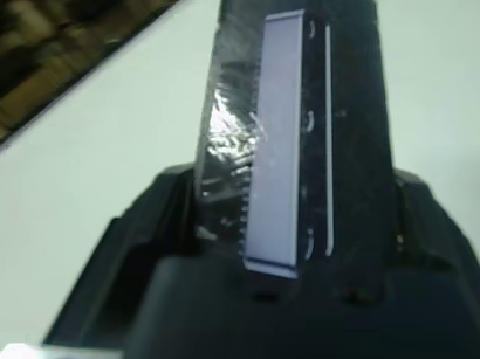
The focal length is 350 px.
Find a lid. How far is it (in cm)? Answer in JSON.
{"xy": [295, 143], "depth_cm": 9.5}
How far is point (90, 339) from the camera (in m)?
0.06
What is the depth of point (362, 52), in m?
0.10
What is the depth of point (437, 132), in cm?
23.9
